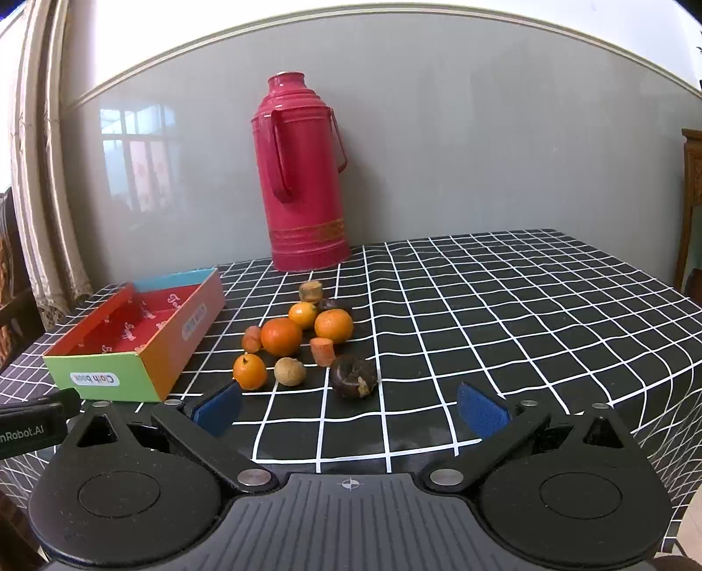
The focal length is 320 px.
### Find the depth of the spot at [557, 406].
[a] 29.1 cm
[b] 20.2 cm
[b] 20.2 cm

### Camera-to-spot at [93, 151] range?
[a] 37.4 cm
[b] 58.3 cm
[b] 58.3 cm

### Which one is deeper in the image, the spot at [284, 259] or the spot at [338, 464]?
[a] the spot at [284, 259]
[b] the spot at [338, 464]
[a] the spot at [284, 259]

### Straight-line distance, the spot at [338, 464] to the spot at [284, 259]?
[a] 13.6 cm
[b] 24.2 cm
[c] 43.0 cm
[c] 43.0 cm

